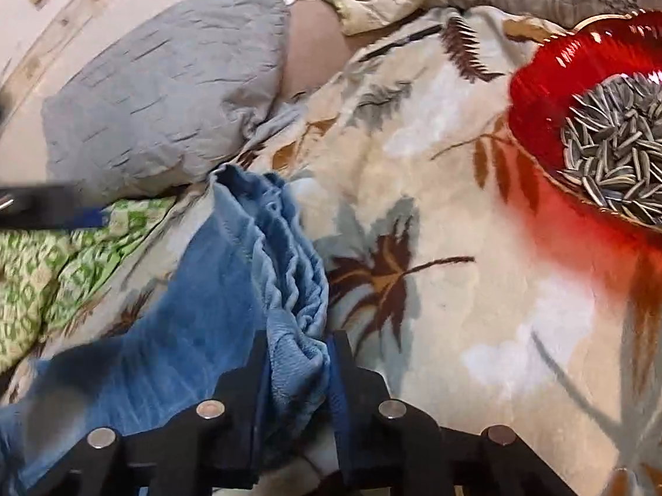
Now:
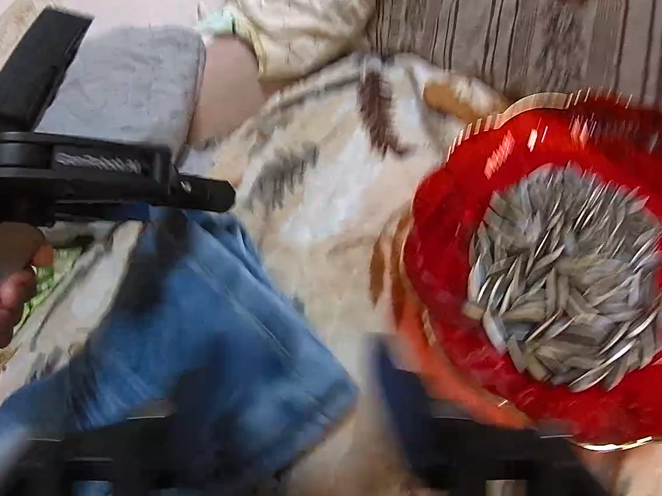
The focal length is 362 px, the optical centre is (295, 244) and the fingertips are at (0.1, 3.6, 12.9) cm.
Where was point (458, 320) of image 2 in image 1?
[561, 181]
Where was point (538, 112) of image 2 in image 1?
[604, 23]
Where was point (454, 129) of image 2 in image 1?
[534, 45]
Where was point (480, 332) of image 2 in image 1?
[583, 192]
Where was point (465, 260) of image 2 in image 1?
[559, 142]
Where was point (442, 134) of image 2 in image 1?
[524, 56]
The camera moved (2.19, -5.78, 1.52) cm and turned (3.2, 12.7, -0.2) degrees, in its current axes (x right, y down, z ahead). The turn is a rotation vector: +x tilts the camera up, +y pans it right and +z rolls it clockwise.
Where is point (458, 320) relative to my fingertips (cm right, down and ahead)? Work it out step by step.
In image 1: (561, 181)
Lens distortion: too large to triangulate
Depth by eye ~ 15.4 cm
Right of the camera ~ 7.6 cm
Down from the camera ~ 3.5 cm
Offset = (right, down, depth) - fingertips = (7.6, 3.5, 15.4) - (0.1, 3.6, 12.9) = (7.5, -0.1, 2.5) cm
Between the fingers? no
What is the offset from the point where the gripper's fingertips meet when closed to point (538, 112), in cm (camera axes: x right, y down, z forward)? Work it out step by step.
In image 1: (604, 23)
Lens distortion: too large to triangulate
Depth by eye ~ 18.6 cm
Right of the camera ~ 15.9 cm
Down from the camera ~ -8.7 cm
Offset = (right, down, depth) - fingertips = (15.9, -8.7, 18.6) - (0.1, 3.6, 12.9) = (15.8, -12.3, 5.7) cm
Between the fingers? no
